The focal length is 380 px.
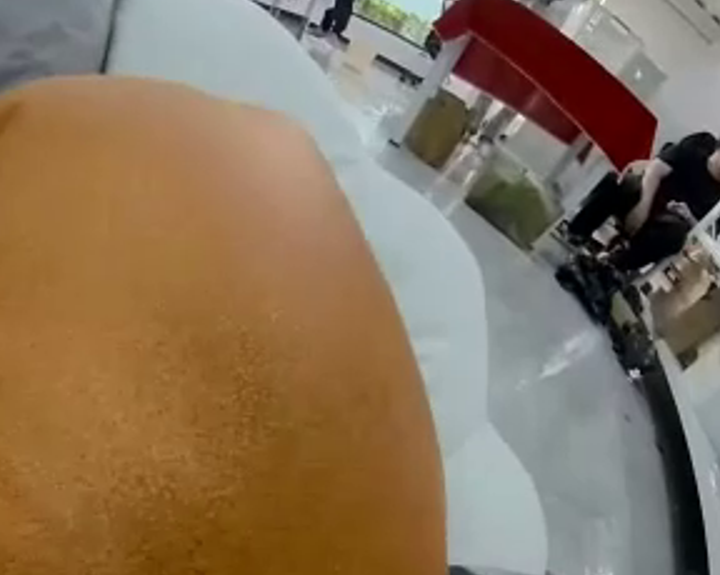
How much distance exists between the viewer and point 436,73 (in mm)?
1591

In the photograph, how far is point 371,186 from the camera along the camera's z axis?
0.947 feet

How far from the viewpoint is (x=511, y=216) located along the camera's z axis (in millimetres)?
1634

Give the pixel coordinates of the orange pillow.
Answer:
[183,513]

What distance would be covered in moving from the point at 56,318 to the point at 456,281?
0.283m

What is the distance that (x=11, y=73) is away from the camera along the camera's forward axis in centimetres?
14.0

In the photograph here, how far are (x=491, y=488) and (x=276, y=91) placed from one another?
1.026 feet

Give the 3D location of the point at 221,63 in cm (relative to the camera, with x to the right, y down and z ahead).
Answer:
(-7.9, -15.4, 23.8)

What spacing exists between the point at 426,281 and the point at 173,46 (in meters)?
0.231

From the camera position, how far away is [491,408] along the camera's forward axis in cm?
77.0

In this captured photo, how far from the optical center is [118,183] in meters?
0.102

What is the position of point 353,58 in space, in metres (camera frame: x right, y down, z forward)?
(0.063, -2.103, 3.553)

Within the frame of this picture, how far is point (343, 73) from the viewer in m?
2.732

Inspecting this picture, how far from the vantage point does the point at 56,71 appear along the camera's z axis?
6.50 inches
